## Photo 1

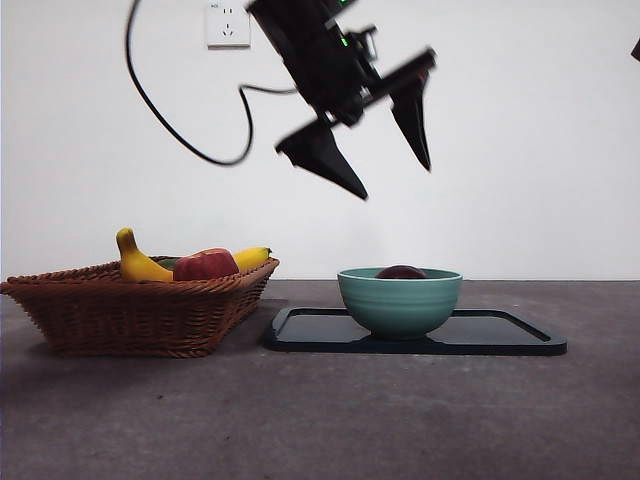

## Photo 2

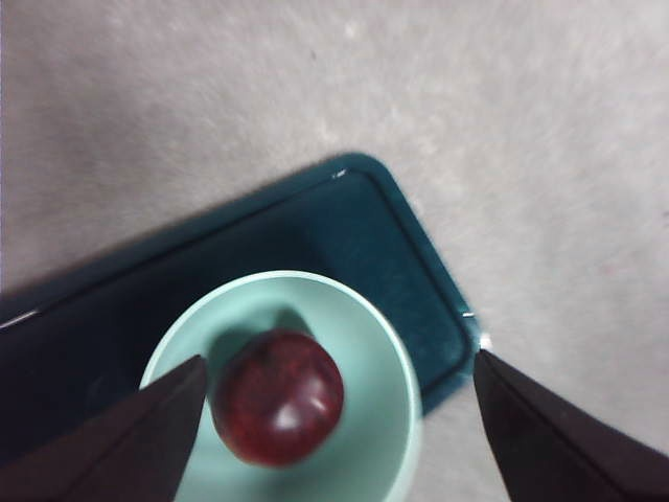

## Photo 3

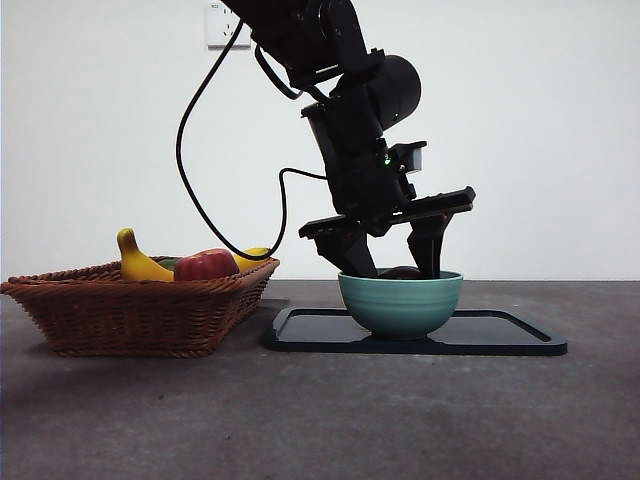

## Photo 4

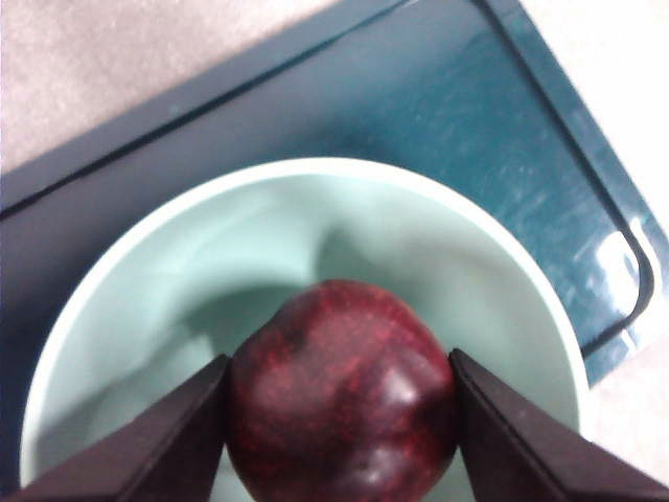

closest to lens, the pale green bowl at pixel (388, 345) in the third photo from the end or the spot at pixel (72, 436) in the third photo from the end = spot at pixel (72, 436) in the third photo from the end
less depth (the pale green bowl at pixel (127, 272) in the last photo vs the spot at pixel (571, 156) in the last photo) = pale green bowl at pixel (127, 272) in the last photo
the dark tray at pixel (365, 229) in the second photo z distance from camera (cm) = 30.3
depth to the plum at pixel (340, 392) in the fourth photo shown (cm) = 9.7
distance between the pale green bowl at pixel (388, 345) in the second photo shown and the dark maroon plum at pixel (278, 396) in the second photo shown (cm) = 5.7
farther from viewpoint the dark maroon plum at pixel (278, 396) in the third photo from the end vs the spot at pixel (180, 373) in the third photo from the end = dark maroon plum at pixel (278, 396) in the third photo from the end
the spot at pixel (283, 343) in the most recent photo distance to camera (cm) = 10.6
